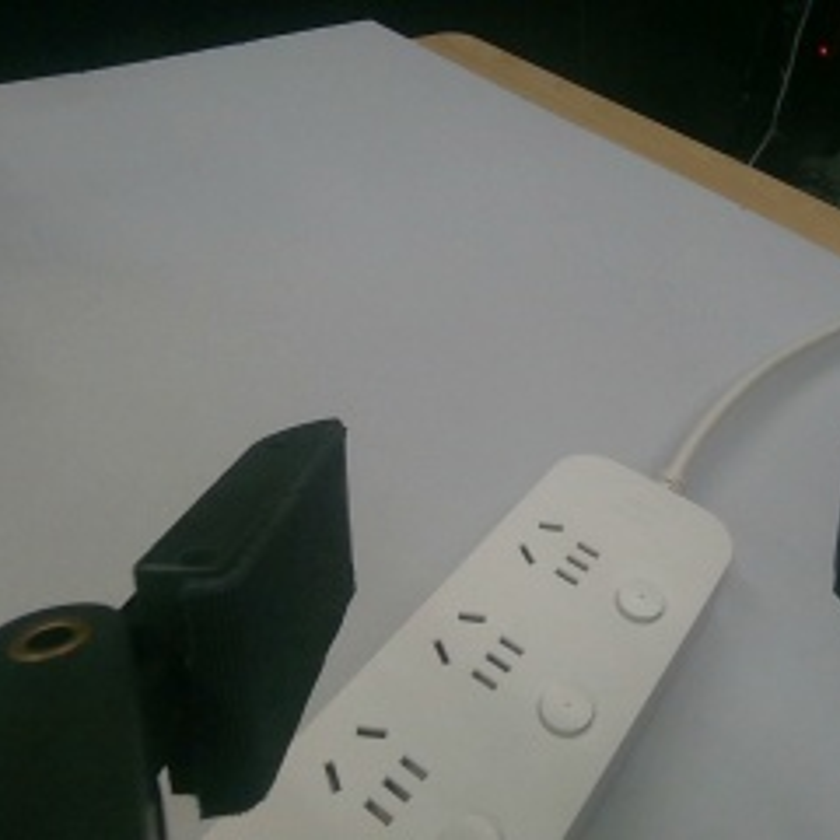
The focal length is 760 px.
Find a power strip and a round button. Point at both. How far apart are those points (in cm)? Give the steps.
Power strip: at (463, 743), depth: about 19.2 cm
Round button: at (565, 708), depth: about 20.0 cm
Difference across the image: about 2.7 cm
Depth difference = 20.0 - 19.2 = 0.8 cm
Straight-line distance = sqrt(difference across the image^2 + depth difference^2) = sqrt(2.7^2 + 0.8^2) = 2.8 cm
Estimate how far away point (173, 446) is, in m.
0.296
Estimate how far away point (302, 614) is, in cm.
8.2
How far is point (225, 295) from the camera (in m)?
0.372
